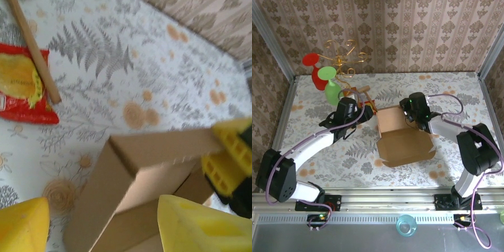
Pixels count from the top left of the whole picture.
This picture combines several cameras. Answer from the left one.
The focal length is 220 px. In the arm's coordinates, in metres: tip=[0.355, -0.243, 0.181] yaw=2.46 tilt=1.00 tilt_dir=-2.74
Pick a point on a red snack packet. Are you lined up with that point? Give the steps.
Red snack packet: pixel (16, 83)
Where the gripper would land if it went straight down: (8, 212)
Error right in the image ≈ -0.018 m (measured parallel to the ground, though from here the point appears right of the landing spot)
Error up in the image ≈ 0.125 m
Image right, in the arm's axes = (cos(yaw), sin(yaw)) = (cos(2.46), sin(2.46)) = (-0.777, 0.630)
Image up, in the arm's axes = (-sin(yaw), cos(yaw)) = (-0.630, -0.777)
Move = error right × image right + error up × image up = -0.018 × (-0.777, 0.630) + 0.125 × (-0.630, -0.777) = (-0.065, -0.108) m
New position = tip + move = (0.355, -0.243) + (-0.065, -0.108) = (0.290, -0.351) m
Length of the move = √((-0.065)² + (-0.108)²) = 0.126 m
Lined up (within 0.02 m)? 0.126 ≥ 0.02, so no
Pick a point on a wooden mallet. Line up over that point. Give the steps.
Wooden mallet: pixel (33, 44)
Where the gripper would land if it went straight down: (8, 212)
Error right in the image ≈ -0.005 m (measured parallel to the ground, though from here the point appears right of the landing spot)
Error up in the image ≈ 0.184 m
Image right, in the arm's axes = (cos(yaw), sin(yaw)) = (cos(2.46), sin(2.46)) = (-0.777, 0.630)
Image up, in the arm's axes = (-sin(yaw), cos(yaw)) = (-0.630, -0.777)
Move = error right × image right + error up × image up = -0.005 × (-0.777, 0.630) + 0.184 × (-0.630, -0.777) = (-0.112, -0.146) m
New position = tip + move = (0.355, -0.243) + (-0.112, -0.146) = (0.243, -0.389) m
Length of the move = √((-0.112)² + (-0.146)²) = 0.184 m
Lined up already (within 0.02 m)? 0.184 ≥ 0.02, so no
